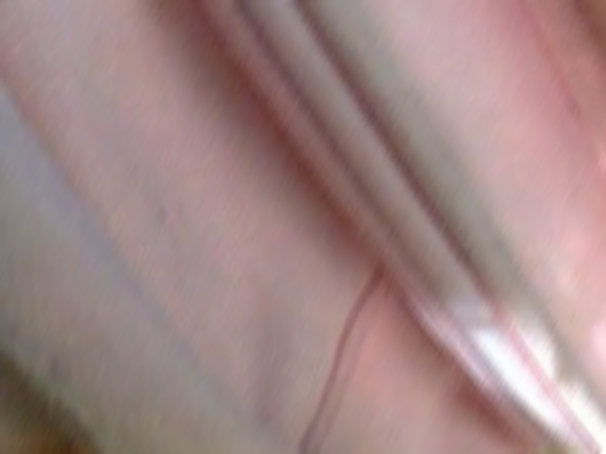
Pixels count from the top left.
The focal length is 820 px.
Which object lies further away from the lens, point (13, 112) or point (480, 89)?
point (480, 89)
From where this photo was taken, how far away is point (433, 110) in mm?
roughly 89 mm
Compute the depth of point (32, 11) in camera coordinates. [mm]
roughly 73 mm
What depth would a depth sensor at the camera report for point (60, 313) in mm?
roughly 72 mm
